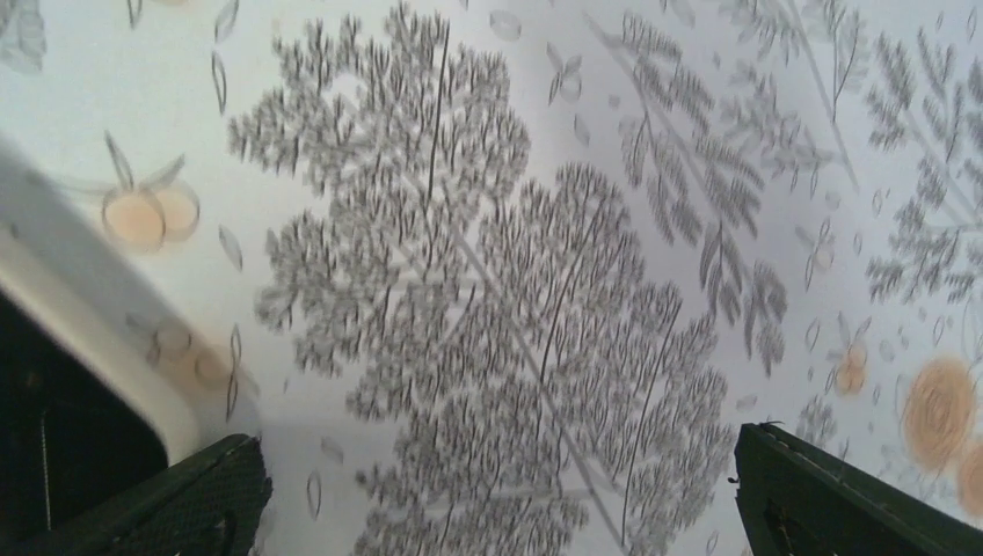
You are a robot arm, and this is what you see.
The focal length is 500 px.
| delta to the case lip at [31, 286] (gripper frame) | 8.0 centimeters to the left, 3.5 centimeters up, 0.2 centimeters forward |
